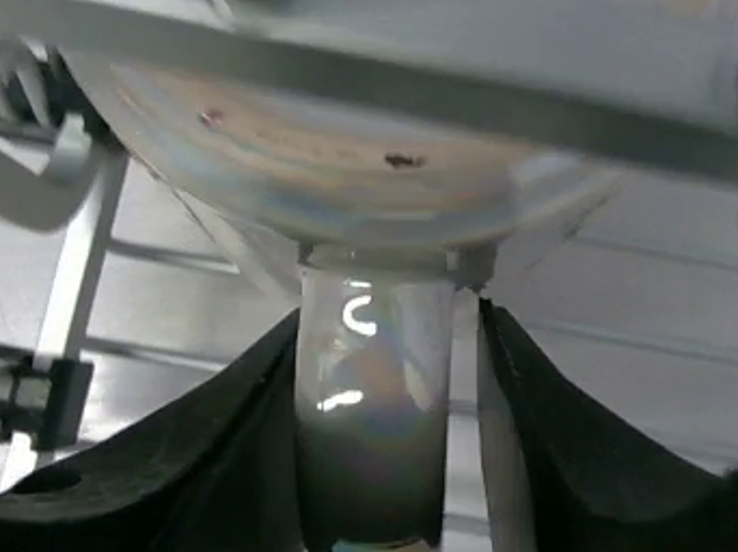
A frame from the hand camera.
Do you think the spot at pixel x=348, y=292 or the spot at pixel x=42, y=484 is closer to the camera? Reply in plain English.
Comparing the spot at pixel x=348, y=292 and the spot at pixel x=42, y=484, the smaller distance from the camera belongs to the spot at pixel x=42, y=484.

Do you think the spot at pixel x=525, y=542 or the spot at pixel x=454, y=516 is closer to the camera? Reply in plain English.
Comparing the spot at pixel x=525, y=542 and the spot at pixel x=454, y=516, the smaller distance from the camera belongs to the spot at pixel x=525, y=542.

Do you think the spot at pixel x=462, y=443 or the spot at pixel x=143, y=430 is closer to the camera? Reply in plain English.
Comparing the spot at pixel x=462, y=443 and the spot at pixel x=143, y=430, the smaller distance from the camera belongs to the spot at pixel x=143, y=430.

From this vantage point, how far off is the spot at pixel x=238, y=326? Reply in plain English.
In this image, the depth of the spot at pixel x=238, y=326 is roughly 252 millimetres.

